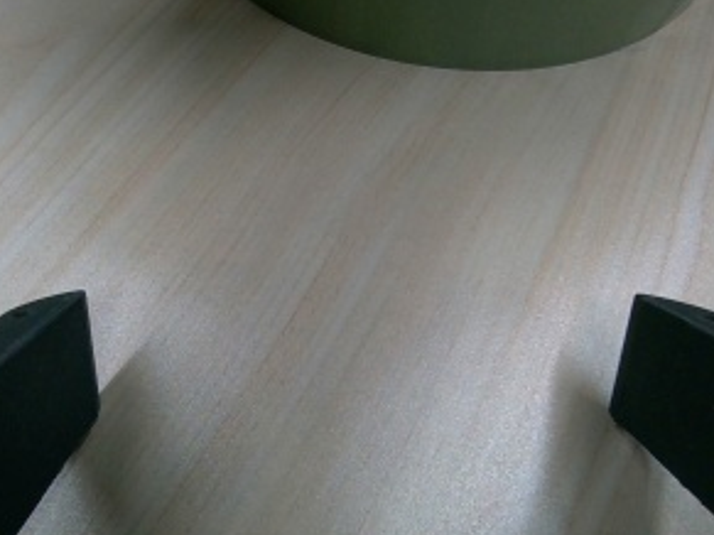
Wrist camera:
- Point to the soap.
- No soap in view, so I can't say.
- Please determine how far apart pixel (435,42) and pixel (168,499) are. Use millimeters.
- They're about 116 mm apart.
